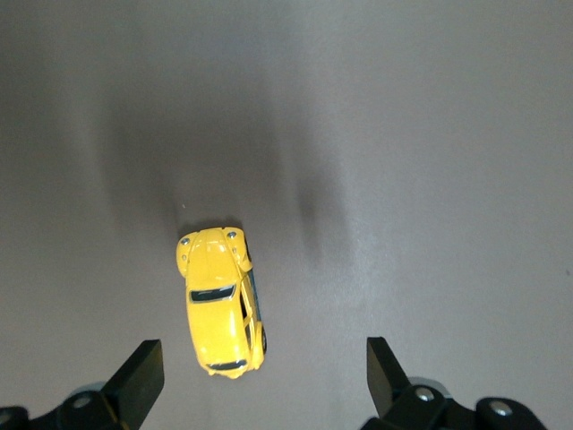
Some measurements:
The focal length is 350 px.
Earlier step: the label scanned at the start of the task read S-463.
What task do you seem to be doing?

Probably picking up a toy car

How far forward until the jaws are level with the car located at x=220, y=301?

0.039 meters.

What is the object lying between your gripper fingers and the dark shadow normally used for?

It is a toy, normally used for play or display.

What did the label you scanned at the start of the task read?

S-463

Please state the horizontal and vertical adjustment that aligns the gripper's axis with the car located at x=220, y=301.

Left 0.028 meters and up 0.006 meters.

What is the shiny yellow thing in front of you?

It is a small toy car.

